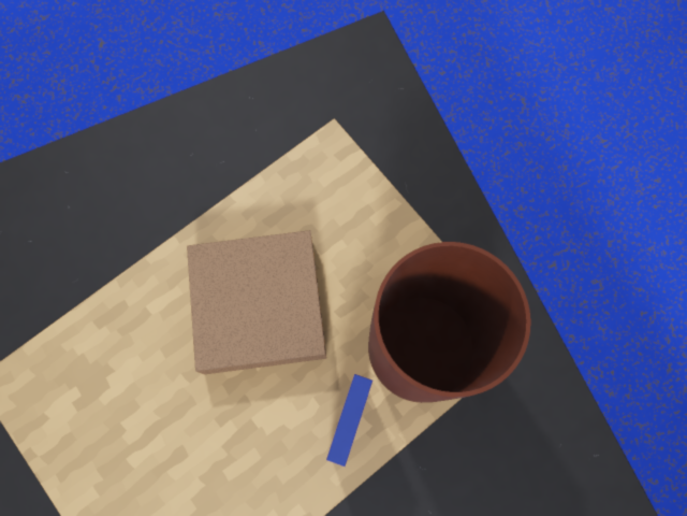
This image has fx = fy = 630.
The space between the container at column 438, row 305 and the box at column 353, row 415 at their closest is 1.5 cm.
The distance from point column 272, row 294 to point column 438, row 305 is 20.7 cm.
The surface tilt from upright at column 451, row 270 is 1 deg.
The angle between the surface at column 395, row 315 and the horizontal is 0 deg.
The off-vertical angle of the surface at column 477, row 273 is 0 deg.
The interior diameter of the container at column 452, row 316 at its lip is 13.0 cm.
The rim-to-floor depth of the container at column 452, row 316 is 22.3 cm.
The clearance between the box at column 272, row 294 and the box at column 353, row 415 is 4.3 cm.
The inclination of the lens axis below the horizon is 75 deg.
